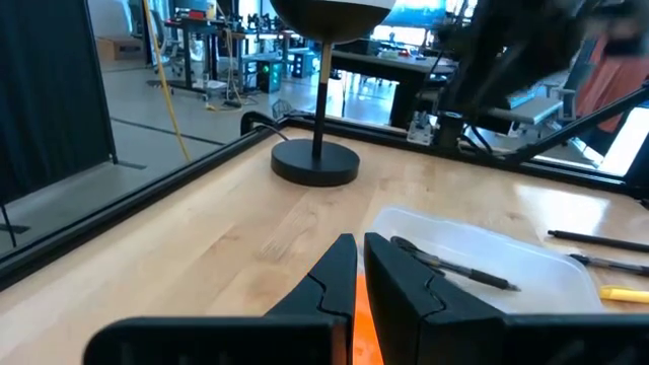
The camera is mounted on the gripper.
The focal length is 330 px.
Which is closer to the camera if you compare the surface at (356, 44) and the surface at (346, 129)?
Of the surface at (356, 44) and the surface at (346, 129), nearest the camera position is the surface at (346, 129).
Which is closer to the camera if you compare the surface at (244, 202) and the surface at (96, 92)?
Of the surface at (244, 202) and the surface at (96, 92), nearest the camera position is the surface at (244, 202).
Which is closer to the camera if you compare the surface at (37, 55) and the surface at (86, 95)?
Of the surface at (37, 55) and the surface at (86, 95), nearest the camera position is the surface at (37, 55).
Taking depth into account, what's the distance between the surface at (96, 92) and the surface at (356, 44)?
Taking depth into account, the surface at (96, 92) and the surface at (356, 44) are 1.83 m apart.
